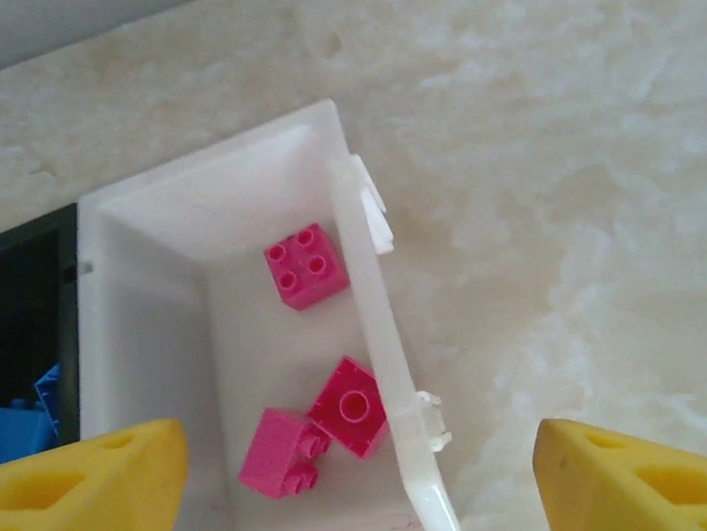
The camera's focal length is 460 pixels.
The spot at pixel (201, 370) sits 0.232 m from the camera.
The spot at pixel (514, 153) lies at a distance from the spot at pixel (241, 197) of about 0.138 m.
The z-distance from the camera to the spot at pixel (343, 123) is 0.269 m.
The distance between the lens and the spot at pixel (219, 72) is 0.311 m.
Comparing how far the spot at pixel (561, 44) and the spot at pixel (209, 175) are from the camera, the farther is the spot at pixel (561, 44).
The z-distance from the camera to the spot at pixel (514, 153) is 0.233 m.
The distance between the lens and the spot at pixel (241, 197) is 0.213 m.
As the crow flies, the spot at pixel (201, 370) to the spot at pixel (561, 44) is 0.257 m.
